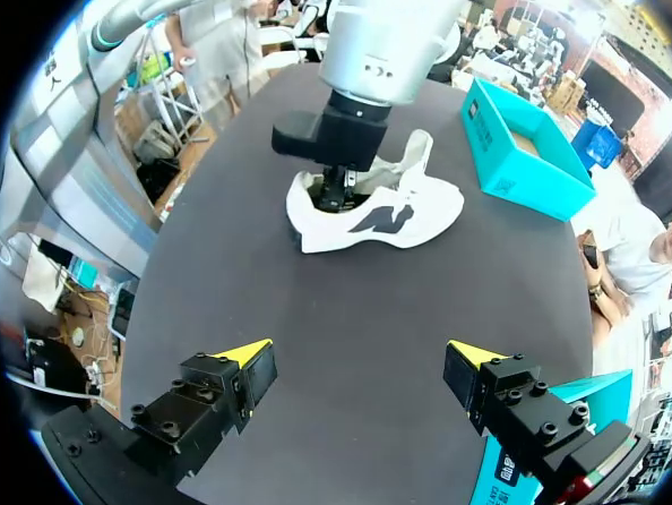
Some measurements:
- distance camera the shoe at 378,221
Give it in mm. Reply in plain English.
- It's about 326mm away.
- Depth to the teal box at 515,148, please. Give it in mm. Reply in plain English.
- It's about 308mm away.
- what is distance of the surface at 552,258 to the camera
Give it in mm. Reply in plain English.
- About 364mm from the camera.
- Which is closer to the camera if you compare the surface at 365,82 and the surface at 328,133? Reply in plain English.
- The surface at 365,82 is closest.
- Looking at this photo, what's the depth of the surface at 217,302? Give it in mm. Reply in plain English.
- About 332mm.
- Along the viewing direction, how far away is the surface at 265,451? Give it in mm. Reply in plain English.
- It's roughly 237mm from the lens.
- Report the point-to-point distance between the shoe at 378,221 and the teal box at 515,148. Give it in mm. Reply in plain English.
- I get 297mm.
